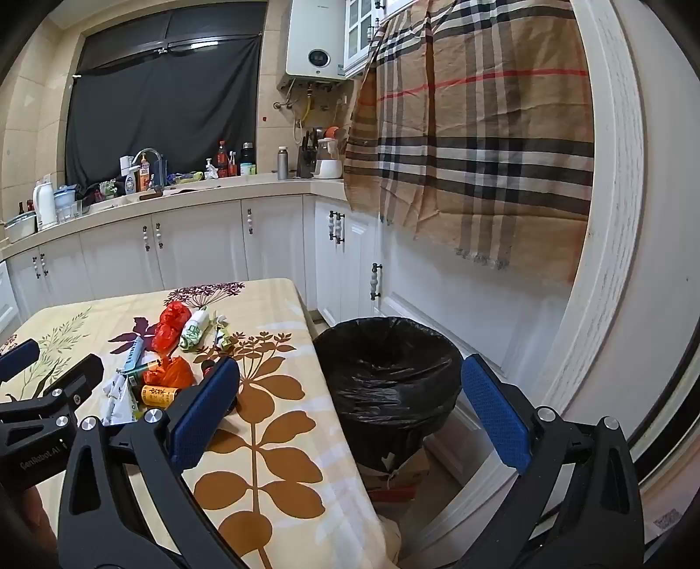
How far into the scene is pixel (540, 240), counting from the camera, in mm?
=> 311 millimeters.
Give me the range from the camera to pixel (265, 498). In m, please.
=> 0.151 meters.
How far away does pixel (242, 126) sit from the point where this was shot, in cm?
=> 144.8 centimeters.
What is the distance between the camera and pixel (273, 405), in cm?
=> 24.6 centimeters.
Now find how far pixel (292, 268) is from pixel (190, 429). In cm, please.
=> 131.0 centimeters.
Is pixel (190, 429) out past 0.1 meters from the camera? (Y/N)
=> N.
